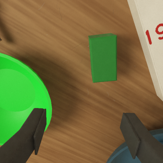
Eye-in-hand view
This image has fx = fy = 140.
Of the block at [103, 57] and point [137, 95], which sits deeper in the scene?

point [137, 95]

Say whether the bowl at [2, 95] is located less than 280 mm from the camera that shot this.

yep

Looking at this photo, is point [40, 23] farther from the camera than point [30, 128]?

yep

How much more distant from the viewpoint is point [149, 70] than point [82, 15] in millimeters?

20

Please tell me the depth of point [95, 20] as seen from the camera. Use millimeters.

131

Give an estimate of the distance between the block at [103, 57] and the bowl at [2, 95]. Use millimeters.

126

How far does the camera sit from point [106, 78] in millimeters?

125

